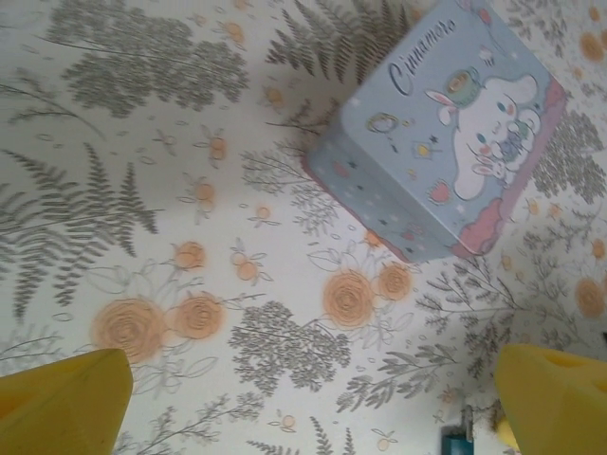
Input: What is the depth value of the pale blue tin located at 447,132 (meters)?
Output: 0.235
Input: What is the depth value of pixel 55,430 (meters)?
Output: 0.068
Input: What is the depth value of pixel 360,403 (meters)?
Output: 0.260
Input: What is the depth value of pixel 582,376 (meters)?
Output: 0.072
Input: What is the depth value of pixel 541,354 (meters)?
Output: 0.081
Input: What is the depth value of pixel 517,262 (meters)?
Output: 0.335
